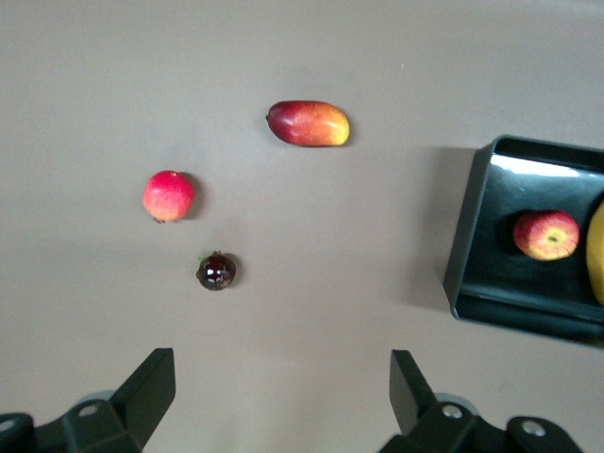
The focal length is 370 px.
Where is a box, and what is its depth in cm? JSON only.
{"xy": [497, 287], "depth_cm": 56.6}
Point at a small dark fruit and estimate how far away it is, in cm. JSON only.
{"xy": [217, 271], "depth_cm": 58.4}
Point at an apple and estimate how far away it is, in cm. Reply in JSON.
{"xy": [545, 235], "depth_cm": 47.7}
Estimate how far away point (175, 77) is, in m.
0.588
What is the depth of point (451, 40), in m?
0.518
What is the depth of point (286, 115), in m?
0.521
